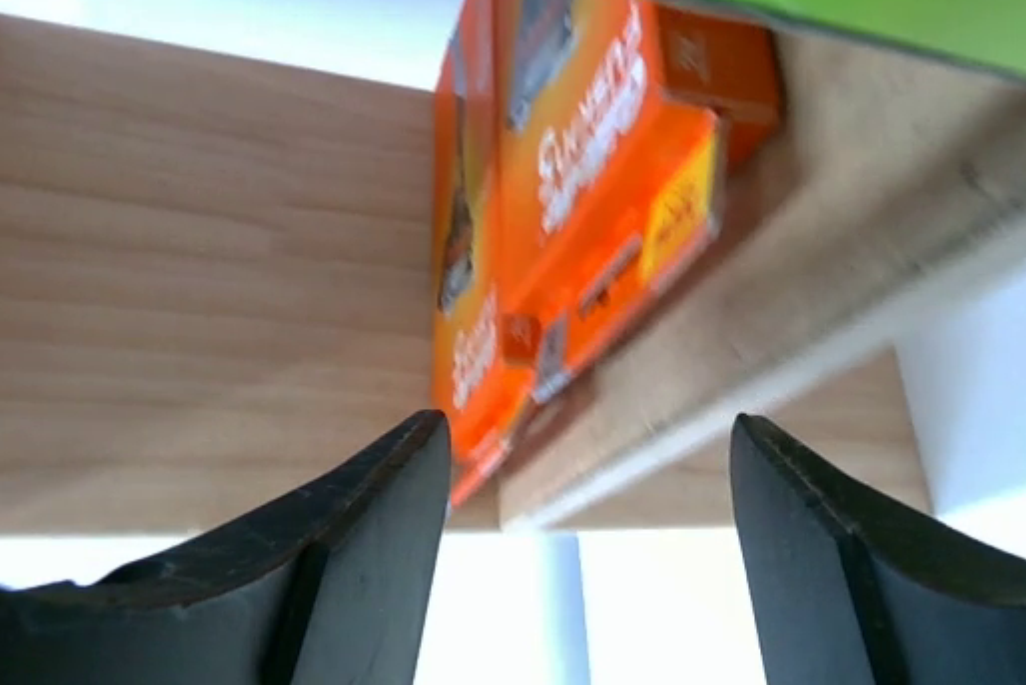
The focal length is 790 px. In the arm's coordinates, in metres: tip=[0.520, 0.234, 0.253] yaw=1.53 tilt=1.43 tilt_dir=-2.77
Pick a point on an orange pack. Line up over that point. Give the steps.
Orange pack: at (482, 392)
Where the gripper would land: right of the image
Error right in the image: about -0.092 m
Error up in the image: about 0.020 m
Image right, in the arm's axes = (cos(yaw), sin(yaw)) = (cos(1.53), sin(1.53)) = (0.041, 0.999)
Image up, in the arm's axes = (-sin(yaw), cos(yaw)) = (-0.999, 0.041)
Move = error right * image right + error up * image up = -0.092 * (0.041, 0.999) + 0.020 * (-0.999, 0.041) = (-0.024, -0.091) m
Target = tip + move = (0.520, 0.234) + (-0.024, -0.091) = (0.496, 0.143) m
Length of the move = sqrt((-0.024)^2 + (-0.091)^2) = 0.094 m
Lined up before moving (within 0.02 m)? 0.094 >= 0.02, so no
